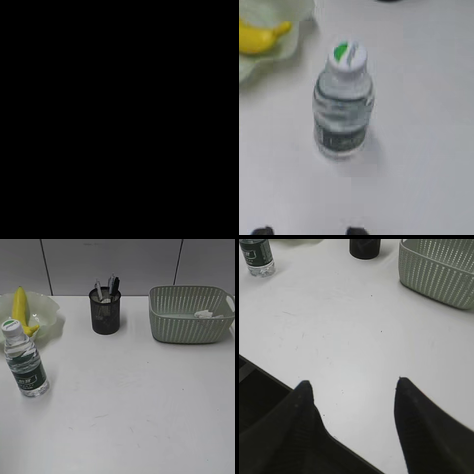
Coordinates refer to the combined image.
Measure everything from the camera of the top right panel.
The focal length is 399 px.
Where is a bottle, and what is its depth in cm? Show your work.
Location: (342, 112)
Edges: (312, 99), (374, 99)
Apparent size = 374 − 312 = 62 px
Physical size ≈ 5.6 cm
Distance = focal length × physical size / apparent size = 399 × 5.6 / 62 = 36.0 cm
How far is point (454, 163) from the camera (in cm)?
45.3
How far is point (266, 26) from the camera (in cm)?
54.5
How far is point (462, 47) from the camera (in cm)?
51.5
